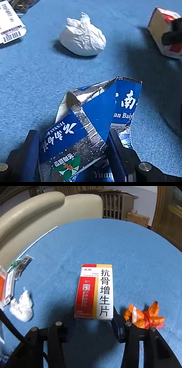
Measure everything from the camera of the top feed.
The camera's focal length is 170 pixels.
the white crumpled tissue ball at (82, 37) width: 5.7 centimetres
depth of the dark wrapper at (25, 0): 30.7 centimetres
